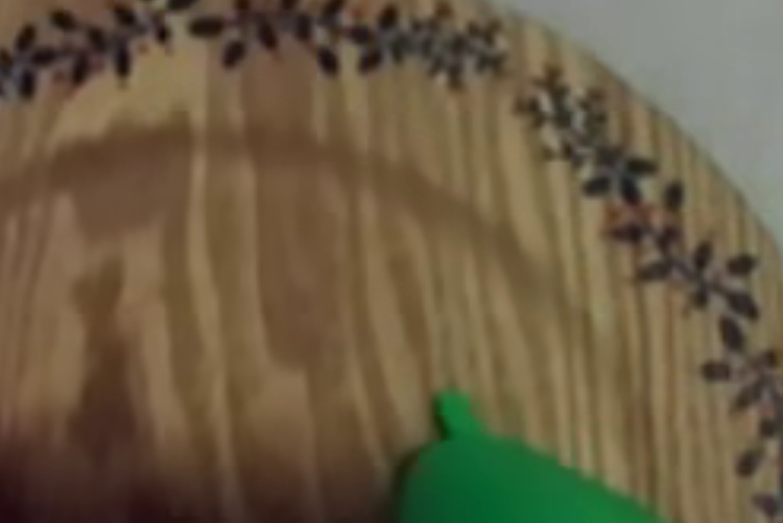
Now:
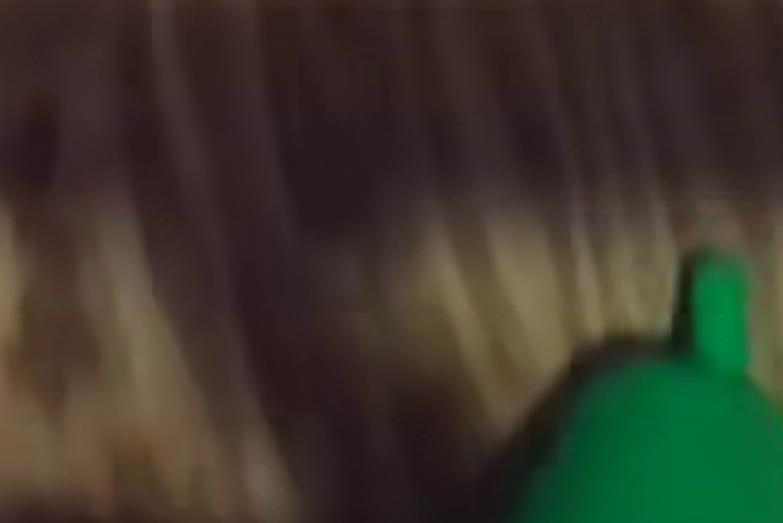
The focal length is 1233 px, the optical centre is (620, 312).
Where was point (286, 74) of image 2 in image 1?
[271, 264]
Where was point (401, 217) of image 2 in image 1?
[332, 354]
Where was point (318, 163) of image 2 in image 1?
[285, 318]
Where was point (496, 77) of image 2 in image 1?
[395, 278]
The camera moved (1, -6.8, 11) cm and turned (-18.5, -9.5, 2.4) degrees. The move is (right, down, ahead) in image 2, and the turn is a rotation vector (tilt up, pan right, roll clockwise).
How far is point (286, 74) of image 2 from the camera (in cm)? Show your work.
Match in image 1: (271, 264)
Lens distortion: too large to triangulate
Depth ≈ 17.2 cm
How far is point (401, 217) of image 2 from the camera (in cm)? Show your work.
Match in image 1: (332, 354)
Lens distortion: small
With the camera's turn undone = (332, 354) rotated by (18.5, 9.5, -2.4) degrees = (529, -43)
Disparity in y = -43 − 217 = -260 px
Pixels from centre = -43 − 312 = -355 px
Depth = (focal length × move down − pixels from centre × move ahead) ÷ disparity = (1233 × (-6.8) − (-355) × 11) ÷ (-260) = (-8384.4 − (-3905)) ÷ (-260) = -4479.4 ÷ (-260) = 17.2 cm
